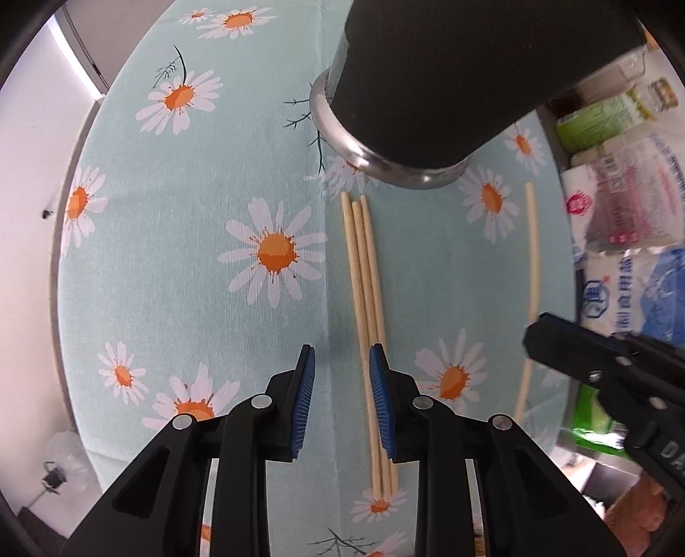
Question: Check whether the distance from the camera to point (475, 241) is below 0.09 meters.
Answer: No

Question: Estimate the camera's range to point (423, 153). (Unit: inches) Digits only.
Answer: 5.0

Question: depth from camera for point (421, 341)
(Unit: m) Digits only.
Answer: 0.149

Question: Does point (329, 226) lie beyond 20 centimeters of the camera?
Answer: No

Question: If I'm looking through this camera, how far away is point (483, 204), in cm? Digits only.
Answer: 16.6

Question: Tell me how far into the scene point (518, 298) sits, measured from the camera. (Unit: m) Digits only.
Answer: 0.171

